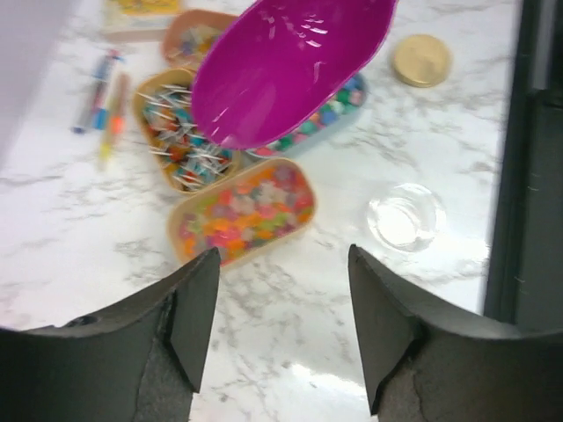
Q1. Check: point (x=190, y=245) nearer than 20 cm to camera? True or false?
A1. False.

Q2. Check: the scoop located at (x=290, y=66) nearer than 10 cm to camera? True or false?
A2. False.

Q3. Check: the bright candies located at (x=247, y=212) nearer than 90 cm to camera? True or false?
A3. True.

